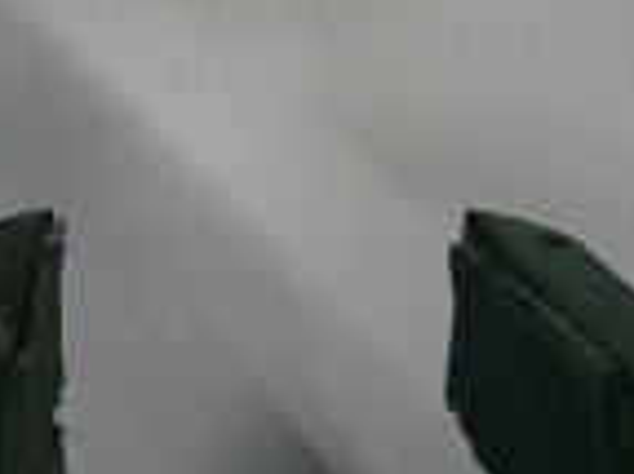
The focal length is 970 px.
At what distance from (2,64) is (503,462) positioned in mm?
129

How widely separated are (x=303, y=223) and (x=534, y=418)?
0.266 ft

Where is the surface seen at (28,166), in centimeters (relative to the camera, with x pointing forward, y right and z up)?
(16.6, -5.1, 1.3)

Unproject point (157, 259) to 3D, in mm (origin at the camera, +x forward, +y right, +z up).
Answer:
(156, -26, -4)

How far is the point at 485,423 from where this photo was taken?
0.10 meters

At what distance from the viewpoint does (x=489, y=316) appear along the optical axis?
0.10 meters

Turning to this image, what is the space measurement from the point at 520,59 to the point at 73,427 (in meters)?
0.11

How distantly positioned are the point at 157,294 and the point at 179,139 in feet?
0.11

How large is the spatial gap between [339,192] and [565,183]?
39 millimetres

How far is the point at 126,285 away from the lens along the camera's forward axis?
153 mm

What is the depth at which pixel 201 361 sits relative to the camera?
146 millimetres

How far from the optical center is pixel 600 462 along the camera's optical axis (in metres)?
0.08

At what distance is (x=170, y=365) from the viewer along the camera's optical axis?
0.14m

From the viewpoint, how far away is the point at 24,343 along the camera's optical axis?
77 millimetres

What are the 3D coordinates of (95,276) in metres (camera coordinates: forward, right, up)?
(0.153, -0.036, -0.006)

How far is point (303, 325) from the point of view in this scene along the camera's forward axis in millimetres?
151

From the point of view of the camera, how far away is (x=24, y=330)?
7.8 cm
